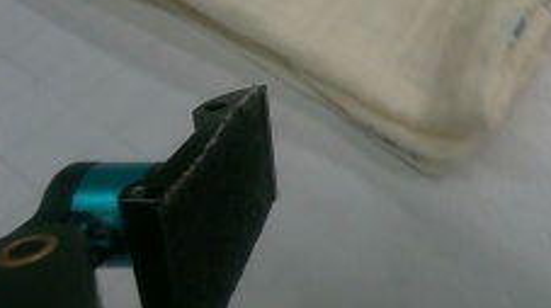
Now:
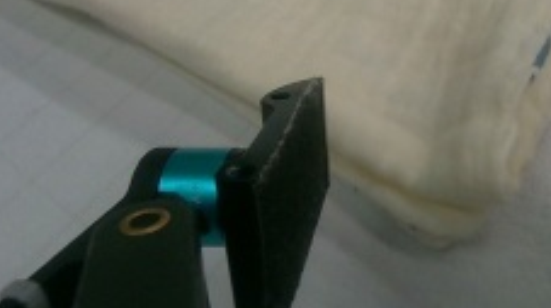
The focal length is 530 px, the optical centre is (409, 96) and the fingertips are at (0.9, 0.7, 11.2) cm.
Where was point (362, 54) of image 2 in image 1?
[376, 27]
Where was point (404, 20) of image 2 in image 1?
[409, 4]
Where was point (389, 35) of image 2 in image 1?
[398, 14]
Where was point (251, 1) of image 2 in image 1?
out of view
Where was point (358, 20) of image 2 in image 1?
[372, 1]
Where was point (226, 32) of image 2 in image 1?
[268, 2]
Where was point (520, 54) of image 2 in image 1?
[502, 27]
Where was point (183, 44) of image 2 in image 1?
[232, 9]
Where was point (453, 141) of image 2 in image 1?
[450, 87]
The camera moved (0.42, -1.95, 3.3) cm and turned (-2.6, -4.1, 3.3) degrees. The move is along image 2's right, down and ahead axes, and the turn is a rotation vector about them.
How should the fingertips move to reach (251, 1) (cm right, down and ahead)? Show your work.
In image 1: out of view, so can't triangulate
Estimated depth ≈ 14.2 cm
Right of the camera = (x - centre x) × depth / focal length = (251 - 409) × 14.2 / 530 = -4.2 cm
Down from the camera = (y - centre y) × depth / focal length = (1 - 96) × 14.2 / 530 = -2.5 cm
From the fingertips = (right, down, depth) - fingertips = (-4.2, -2.5, 14.2) - (0.9, 0.7, 11.2) = (-5.1, -3.2, 3.0) cm
Between the fingers? no
